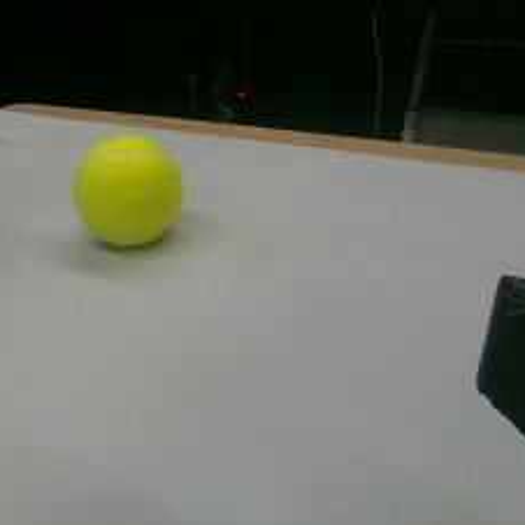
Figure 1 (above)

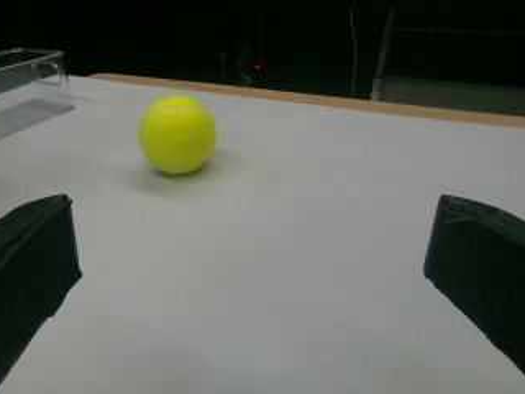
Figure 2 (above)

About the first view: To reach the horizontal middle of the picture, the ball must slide right.
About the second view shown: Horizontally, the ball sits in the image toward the left.
